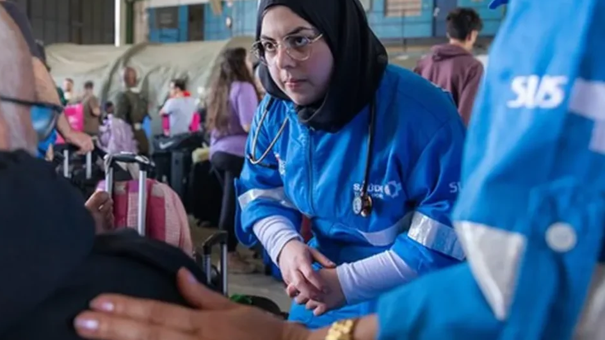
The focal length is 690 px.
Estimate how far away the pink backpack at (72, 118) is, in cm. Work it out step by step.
Edges: (74, 103), (64, 143)
Real span ≈ 40.6 cm
Span in pixels = √((74 - 64)² + (143 - 103)²) = 41 px
Depth = focal length × real span / span in pixels = 690 × 40.6 / 41 = 683.3 cm
